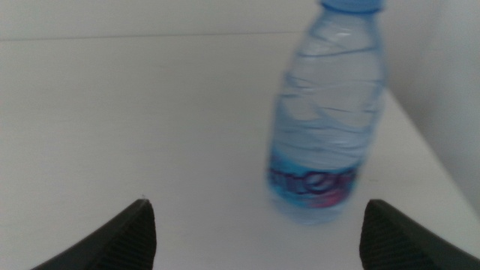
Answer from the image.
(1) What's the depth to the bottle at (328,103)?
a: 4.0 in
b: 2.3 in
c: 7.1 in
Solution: c: 7.1 in
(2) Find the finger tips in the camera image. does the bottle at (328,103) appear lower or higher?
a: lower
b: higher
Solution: b: higher
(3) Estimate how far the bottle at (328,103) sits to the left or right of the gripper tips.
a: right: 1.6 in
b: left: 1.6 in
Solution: a: right: 1.6 in
